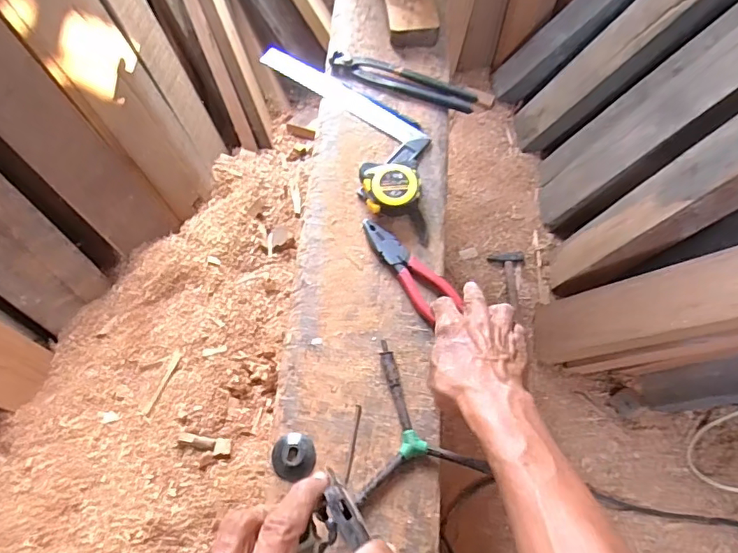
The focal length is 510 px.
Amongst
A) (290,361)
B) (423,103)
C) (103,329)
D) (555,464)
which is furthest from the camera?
(103,329)

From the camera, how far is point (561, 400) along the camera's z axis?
1146 millimetres

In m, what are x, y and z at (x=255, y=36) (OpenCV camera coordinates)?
(-0.284, -0.600, 1.265)

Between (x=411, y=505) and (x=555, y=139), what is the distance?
108.0 cm

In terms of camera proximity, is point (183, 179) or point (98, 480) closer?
point (98, 480)

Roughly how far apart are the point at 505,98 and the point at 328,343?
1103mm

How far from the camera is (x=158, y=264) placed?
0.921 metres

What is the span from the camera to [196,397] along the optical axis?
0.779m

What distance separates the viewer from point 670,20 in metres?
1.002

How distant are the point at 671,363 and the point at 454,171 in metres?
0.690

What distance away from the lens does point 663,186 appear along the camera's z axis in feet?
3.143

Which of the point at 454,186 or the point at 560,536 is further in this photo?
the point at 454,186

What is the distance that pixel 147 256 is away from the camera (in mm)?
934

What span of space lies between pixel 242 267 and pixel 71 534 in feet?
1.604

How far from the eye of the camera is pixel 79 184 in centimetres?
83.5

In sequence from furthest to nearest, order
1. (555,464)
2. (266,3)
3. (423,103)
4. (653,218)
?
(266,3), (653,218), (423,103), (555,464)

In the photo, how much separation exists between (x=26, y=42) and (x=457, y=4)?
975mm

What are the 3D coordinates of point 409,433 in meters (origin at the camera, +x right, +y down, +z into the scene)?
(0.041, 0.160, 0.514)

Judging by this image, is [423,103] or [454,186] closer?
[423,103]

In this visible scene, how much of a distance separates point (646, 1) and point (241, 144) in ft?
3.022

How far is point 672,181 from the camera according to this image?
0.936 meters

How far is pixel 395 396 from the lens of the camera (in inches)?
21.13

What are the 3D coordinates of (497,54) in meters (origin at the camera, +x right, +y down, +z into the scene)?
(0.359, -0.623, 1.417)
